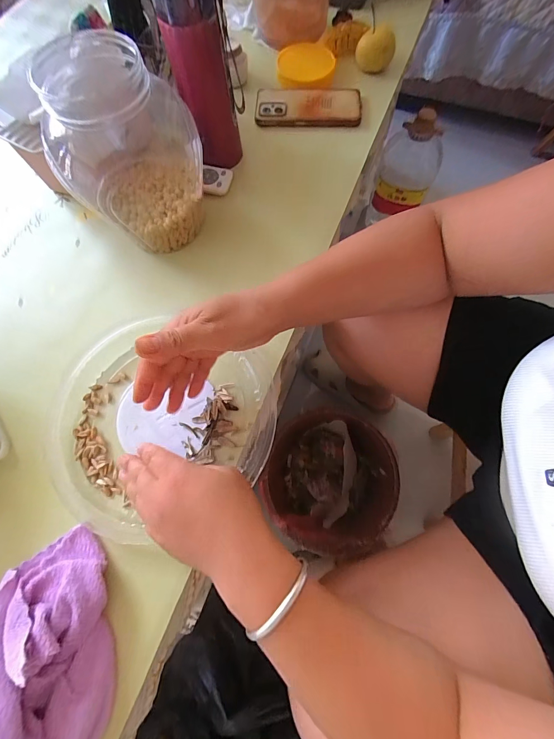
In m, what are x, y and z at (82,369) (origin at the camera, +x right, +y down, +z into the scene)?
(-0.222, -0.001, 0.372)

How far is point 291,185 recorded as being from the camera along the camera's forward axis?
1.513 ft

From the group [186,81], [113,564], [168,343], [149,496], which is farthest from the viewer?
[186,81]

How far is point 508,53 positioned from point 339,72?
850mm

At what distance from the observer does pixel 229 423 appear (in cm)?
34.4

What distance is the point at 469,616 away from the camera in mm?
316

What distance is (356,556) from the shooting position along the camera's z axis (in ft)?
1.648

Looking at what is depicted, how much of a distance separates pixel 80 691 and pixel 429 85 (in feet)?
5.036

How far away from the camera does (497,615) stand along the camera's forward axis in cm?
31.4

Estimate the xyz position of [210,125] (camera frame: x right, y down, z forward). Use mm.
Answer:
(-88, -325, 413)

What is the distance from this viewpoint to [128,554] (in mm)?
316

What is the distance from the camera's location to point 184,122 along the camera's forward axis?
33.0cm

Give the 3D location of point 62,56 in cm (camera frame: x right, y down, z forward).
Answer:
(-20.4, -29.9, 29.7)

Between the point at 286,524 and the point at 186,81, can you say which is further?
the point at 286,524

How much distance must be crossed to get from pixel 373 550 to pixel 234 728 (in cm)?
31.8

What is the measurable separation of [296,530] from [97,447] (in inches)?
13.35

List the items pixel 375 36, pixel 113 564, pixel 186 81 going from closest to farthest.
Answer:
pixel 113 564
pixel 186 81
pixel 375 36

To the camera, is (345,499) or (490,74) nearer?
(345,499)

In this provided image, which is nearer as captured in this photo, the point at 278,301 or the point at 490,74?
the point at 278,301

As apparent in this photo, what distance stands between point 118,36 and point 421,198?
0.793 metres

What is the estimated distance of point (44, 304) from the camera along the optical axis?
40.5 cm

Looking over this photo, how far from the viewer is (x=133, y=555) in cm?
31.7

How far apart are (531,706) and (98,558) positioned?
35.4 cm
